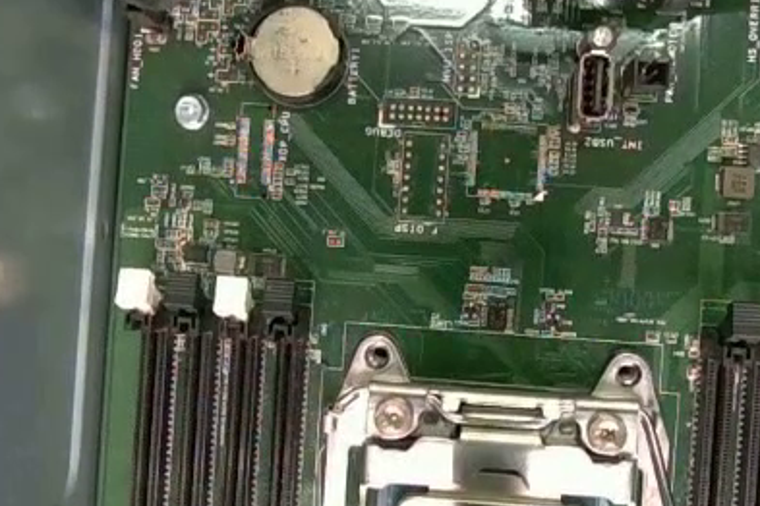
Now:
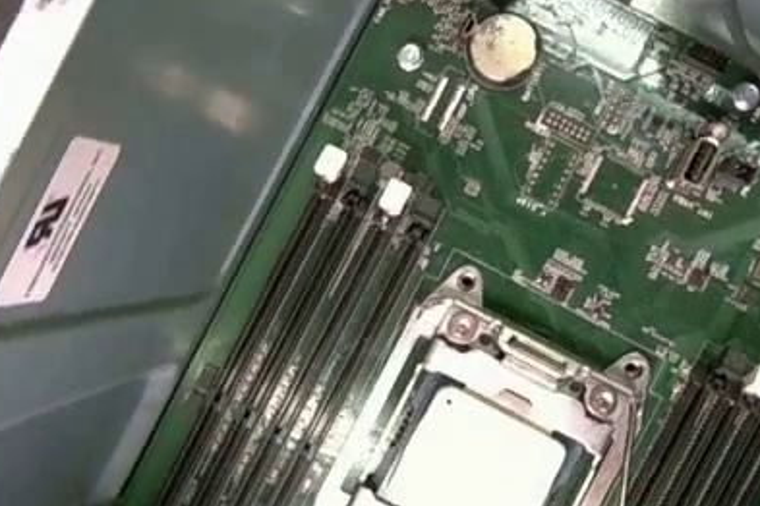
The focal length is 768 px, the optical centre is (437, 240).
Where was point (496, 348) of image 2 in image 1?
[447, 424]
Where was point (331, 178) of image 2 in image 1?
[146, 307]
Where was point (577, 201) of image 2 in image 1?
[469, 199]
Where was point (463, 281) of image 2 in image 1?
[374, 356]
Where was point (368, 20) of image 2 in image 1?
[123, 89]
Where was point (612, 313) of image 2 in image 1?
[572, 317]
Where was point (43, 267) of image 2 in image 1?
out of view
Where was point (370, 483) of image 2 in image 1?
out of view
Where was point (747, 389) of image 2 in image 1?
out of view
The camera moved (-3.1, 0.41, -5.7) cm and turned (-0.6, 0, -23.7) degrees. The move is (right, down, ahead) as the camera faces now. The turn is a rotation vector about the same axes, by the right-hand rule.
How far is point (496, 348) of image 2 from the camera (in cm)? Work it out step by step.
Same point in image 1: (447, 424)
Lens distortion: small
With the camera's turn undone = (447, 424) rotated by (0.6, 0, 23.7) degrees = (374, 404)
Disparity in x = 374 - 496 = -122 px
Pixels from centre = 374 - 437 = -63 px
Depth = (focal length × move right - pixels from centre × move ahead) / disparity = (768 × (-3.1) - (-63) × (-5.7)) / (-122) = (-2380.8 - 359.1) / (-122) = -2739.9 / (-122) = 22.5 cm
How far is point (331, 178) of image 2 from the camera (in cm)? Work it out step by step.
Same point in image 1: (146, 307)
Lens distortion: small
With the camera's turn undone = (146, 307) rotated by (0.6, 0, 23.7) degrees = (145, 177)
Disparity in x = 145 - 331 = -186 px
Pixels from centre = 145 - 437 = -292 px
Depth = (focal length × move right - pixels from centre × move ahead) / disparity = (768 × (-3.1) - (-292) × (-5.7)) / (-186) = (-2380.8 - 1664.4) / (-186) = -4045.2 / (-186) = 21.7 cm
